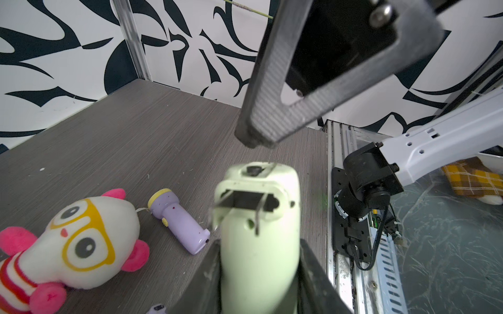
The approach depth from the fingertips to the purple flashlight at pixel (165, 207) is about 7 in.
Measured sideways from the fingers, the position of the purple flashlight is 6 in to the left.
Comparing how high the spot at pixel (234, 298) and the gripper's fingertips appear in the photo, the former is lower.
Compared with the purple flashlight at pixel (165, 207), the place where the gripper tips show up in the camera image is lower.
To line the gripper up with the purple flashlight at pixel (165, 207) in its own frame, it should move 6 in to the left and 5 in down.
